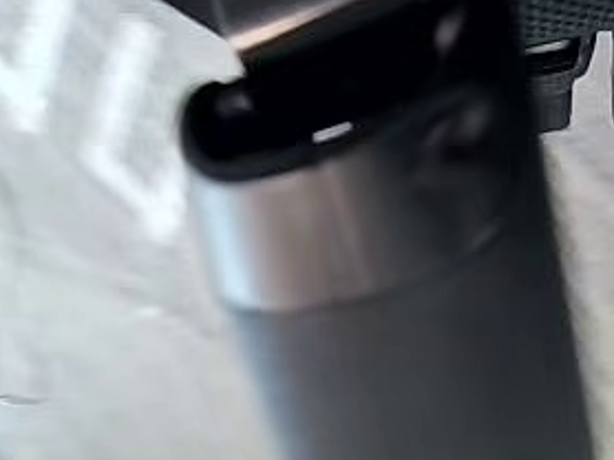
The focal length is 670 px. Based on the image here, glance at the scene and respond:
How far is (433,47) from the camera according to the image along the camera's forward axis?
0.176 ft

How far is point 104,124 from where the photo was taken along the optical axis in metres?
0.829

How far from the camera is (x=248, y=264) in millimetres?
55

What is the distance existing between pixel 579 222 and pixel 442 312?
2.081ft

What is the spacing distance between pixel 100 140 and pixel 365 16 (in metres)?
0.828

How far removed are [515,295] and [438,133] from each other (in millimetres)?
15

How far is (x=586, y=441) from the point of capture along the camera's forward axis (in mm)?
60

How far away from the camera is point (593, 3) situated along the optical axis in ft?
0.232

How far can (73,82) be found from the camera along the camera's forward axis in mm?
828

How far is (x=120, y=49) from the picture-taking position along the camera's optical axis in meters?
0.790

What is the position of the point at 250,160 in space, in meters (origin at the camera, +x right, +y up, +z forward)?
(-0.004, 0.005, 0.054)

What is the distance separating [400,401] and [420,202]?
0.017 meters

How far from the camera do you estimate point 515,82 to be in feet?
0.175

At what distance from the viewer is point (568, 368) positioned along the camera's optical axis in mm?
58

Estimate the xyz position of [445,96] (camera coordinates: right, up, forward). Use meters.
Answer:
(0.011, 0.010, 0.052)

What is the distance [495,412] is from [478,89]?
0.026 meters

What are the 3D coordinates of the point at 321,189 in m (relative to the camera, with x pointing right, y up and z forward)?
(0.001, 0.003, 0.052)
